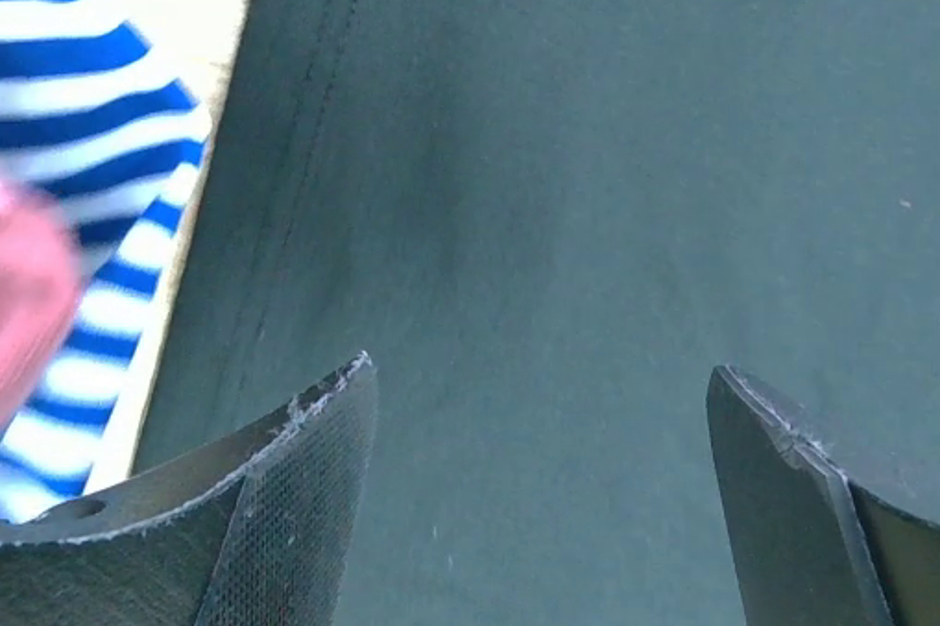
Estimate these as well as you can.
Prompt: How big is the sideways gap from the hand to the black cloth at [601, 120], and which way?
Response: 1.5 cm right.

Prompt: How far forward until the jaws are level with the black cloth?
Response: 9.2 cm.

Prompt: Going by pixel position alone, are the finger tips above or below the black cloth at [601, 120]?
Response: Below.

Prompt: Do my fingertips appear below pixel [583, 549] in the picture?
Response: No.

